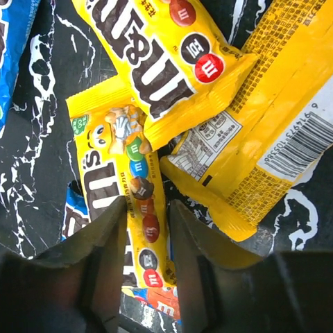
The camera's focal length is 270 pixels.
Prompt: Compute the depth of the yellow bag at (132, 174) in camera coordinates.
Response: 14.6 centimetres

Prompt: Estimate the distance that separates the yellow bag at (132, 174) and point (130, 306).
Response: 12.6 centimetres

Prompt: How far is point (166, 153) from me, looking through this camera?
Response: 16.5 centimetres

Prompt: Can you tell me whether point (25, 314) or point (130, 306) is closer to the camera?
Response: point (25, 314)

Prompt: Camera distance of point (279, 118)?
Response: 11.7 centimetres

Prompt: Find the distance between point (326, 176) and the camera.
Response: 13.3 centimetres

